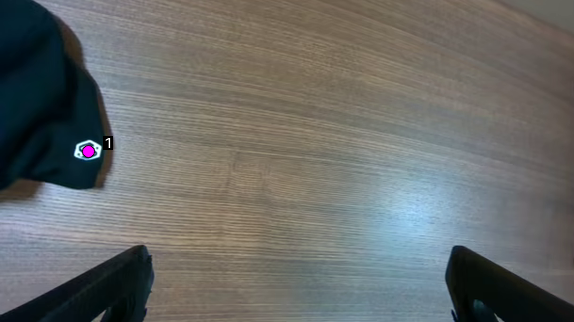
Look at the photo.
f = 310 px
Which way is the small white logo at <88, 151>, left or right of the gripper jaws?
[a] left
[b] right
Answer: [a] left
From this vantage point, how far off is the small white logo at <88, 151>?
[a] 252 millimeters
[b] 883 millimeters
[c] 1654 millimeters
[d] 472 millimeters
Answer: [a] 252 millimeters
